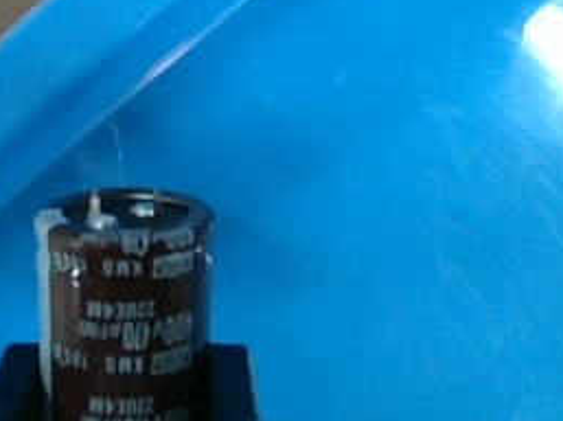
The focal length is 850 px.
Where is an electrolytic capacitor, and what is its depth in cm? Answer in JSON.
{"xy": [123, 336], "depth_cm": 13.0}
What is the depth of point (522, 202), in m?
0.17
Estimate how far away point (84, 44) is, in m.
0.14
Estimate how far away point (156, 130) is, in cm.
17.3
